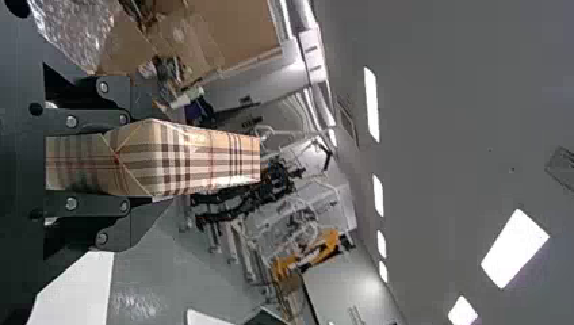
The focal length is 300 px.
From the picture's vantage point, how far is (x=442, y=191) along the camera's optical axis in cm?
328.1

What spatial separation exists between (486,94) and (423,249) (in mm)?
3012

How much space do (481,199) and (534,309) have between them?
3.323ft

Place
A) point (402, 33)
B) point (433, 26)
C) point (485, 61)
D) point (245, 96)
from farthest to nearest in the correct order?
point (245, 96)
point (402, 33)
point (433, 26)
point (485, 61)

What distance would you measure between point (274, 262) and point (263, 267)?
35.73 inches

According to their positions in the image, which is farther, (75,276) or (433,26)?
(433,26)

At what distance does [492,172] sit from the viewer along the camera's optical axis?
2.384 meters

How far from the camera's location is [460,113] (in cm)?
249.1

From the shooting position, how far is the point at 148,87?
54.55 inches

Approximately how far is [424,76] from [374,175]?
274.7cm

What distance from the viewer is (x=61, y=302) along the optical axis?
0.418 meters

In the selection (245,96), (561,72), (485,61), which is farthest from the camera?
(245,96)

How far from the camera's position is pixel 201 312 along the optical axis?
8.277 feet

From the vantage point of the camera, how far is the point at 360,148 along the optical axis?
5.510 m

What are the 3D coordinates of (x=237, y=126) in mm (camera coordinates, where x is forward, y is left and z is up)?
(4992, 906, 588)

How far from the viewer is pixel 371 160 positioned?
5.171m

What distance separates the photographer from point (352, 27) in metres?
3.897

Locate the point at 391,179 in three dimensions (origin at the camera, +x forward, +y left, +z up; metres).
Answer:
(4.615, -1.584, -0.286)

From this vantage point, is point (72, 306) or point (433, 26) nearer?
point (72, 306)

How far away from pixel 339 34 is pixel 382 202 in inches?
118.42

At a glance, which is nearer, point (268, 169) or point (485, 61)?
point (485, 61)

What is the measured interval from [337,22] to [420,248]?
364.5 centimetres

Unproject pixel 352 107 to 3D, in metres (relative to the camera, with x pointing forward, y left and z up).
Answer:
(5.046, -1.056, 0.921)
